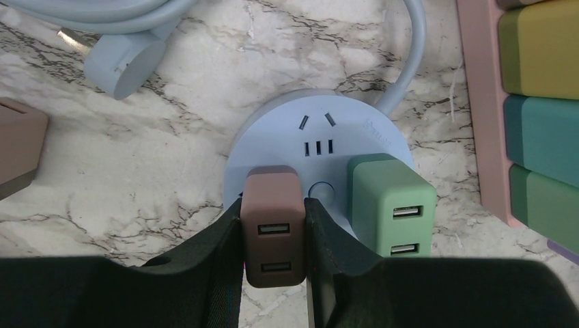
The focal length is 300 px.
> Calling sorted(objects, key=lambda o: o.y) on pixel coordinates with y pointing down, which is first, the green USB plug at (390, 194) or the round blue socket hub at (314, 128)?
The round blue socket hub.
> In top-left-origin pixel coordinates, would checking whether the y of the green USB plug at (390, 194) exceeds the y of the round blue socket hub at (314, 128) return true?
Yes.
> If the camera pans right, will the green USB plug at (390, 194) drift toward the middle of the frame?
Yes.
